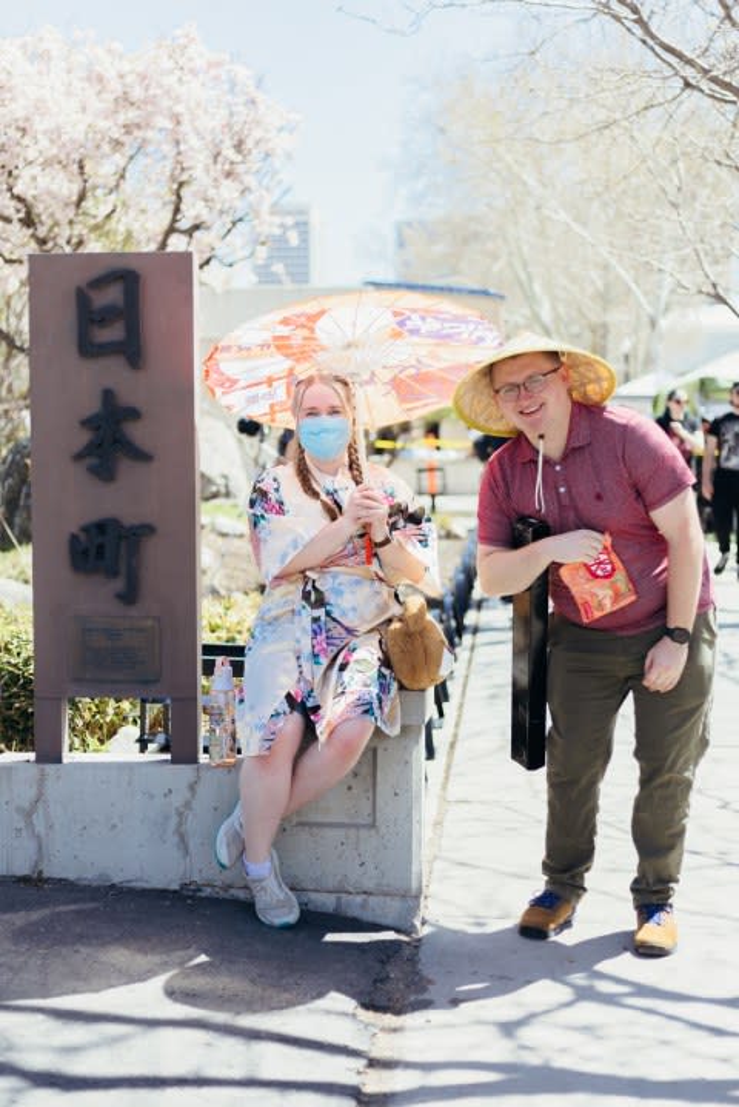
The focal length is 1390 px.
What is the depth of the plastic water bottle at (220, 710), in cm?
471.9
